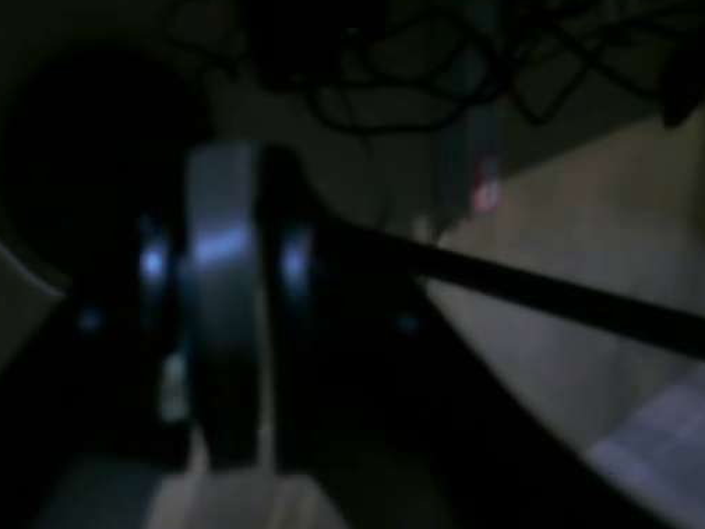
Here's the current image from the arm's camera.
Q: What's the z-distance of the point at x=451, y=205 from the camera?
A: Approximately 109.5cm.
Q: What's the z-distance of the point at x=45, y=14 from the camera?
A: Approximately 61.5cm.
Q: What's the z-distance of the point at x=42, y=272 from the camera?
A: Approximately 66.9cm.
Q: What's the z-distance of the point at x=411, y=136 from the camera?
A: Approximately 99.8cm.
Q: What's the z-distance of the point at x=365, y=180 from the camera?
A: Approximately 95.7cm.
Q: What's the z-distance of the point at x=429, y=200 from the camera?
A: Approximately 105.6cm.
